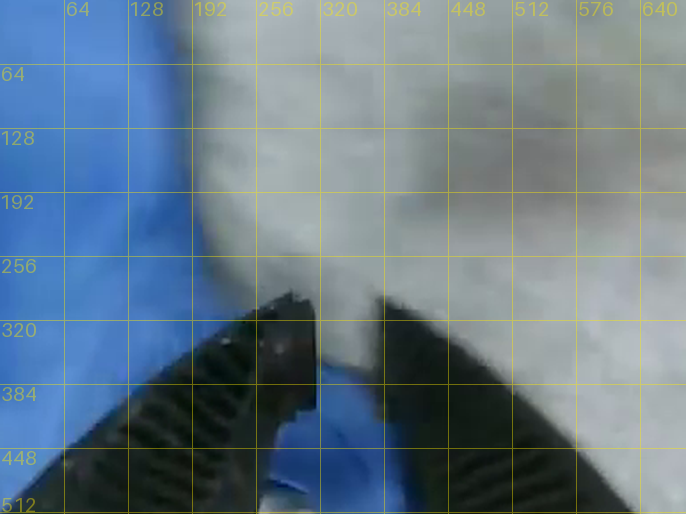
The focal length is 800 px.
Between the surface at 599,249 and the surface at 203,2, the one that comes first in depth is the surface at 203,2.
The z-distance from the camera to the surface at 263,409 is 11 centimetres.
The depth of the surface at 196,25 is 12 centimetres.
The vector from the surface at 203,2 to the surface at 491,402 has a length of 7 centimetres.
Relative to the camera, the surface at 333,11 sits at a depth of 12 centimetres.
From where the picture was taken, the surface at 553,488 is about 9 centimetres away.
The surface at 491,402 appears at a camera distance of 11 centimetres.
